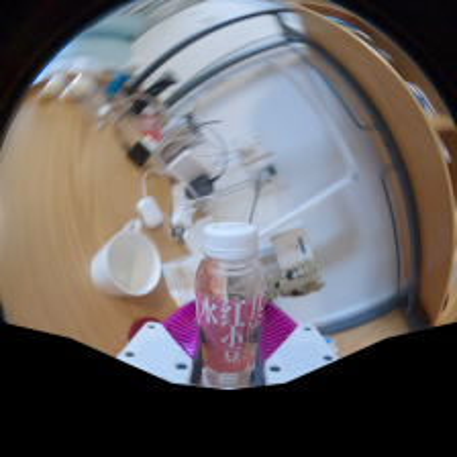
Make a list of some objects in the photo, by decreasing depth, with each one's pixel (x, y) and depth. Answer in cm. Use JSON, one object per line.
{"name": "small printed box", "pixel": [292, 249], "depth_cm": 38.7}
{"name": "black power adapter", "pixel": [202, 186], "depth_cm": 37.9}
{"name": "white computer mouse", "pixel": [147, 209], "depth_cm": 30.6}
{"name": "white mug", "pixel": [127, 264], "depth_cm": 22.7}
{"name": "dark red round object", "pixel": [139, 323], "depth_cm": 22.2}

